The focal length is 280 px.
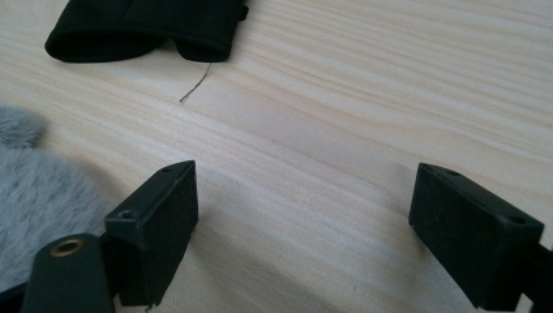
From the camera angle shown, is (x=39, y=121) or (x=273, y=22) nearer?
(x=39, y=121)

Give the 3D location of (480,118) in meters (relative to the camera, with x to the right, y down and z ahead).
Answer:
(0.093, -0.018, 0.127)

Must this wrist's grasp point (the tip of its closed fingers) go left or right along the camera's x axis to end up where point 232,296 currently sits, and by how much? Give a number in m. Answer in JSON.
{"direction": "left", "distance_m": 0.023}

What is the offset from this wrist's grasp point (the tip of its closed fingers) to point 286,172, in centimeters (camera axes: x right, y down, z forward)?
(-0.5, -0.2, 0.3)

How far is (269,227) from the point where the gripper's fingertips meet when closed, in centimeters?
2.2

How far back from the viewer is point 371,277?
0.316 feet

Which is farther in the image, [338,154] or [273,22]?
[273,22]

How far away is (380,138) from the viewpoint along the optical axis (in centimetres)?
12.2

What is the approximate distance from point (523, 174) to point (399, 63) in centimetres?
7.3

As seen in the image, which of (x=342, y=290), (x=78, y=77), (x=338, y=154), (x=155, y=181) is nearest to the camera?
(x=155, y=181)

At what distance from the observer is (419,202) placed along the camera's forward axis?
0.09 metres

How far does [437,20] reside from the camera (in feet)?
0.52

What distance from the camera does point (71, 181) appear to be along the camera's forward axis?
0.361 ft

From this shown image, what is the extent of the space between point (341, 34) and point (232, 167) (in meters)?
0.10

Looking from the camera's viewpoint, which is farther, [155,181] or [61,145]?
[61,145]

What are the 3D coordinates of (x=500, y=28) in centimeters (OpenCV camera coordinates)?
(12.5, -7.2, 15.6)

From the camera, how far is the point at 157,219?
0.06 meters

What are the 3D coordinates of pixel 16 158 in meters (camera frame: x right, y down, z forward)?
(-0.106, 0.000, 0.115)

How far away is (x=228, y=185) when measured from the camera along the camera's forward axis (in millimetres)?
112

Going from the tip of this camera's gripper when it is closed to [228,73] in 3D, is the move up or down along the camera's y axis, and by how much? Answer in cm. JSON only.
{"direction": "up", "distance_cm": 5.0}

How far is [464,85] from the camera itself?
0.14 metres

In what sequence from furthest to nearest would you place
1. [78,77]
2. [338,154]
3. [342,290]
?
1. [78,77]
2. [338,154]
3. [342,290]

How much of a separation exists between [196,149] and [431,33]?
0.458ft

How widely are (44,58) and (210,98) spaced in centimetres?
9.3

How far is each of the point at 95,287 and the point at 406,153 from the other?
0.375 feet

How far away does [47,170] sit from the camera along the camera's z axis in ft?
0.37

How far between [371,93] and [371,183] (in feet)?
0.15
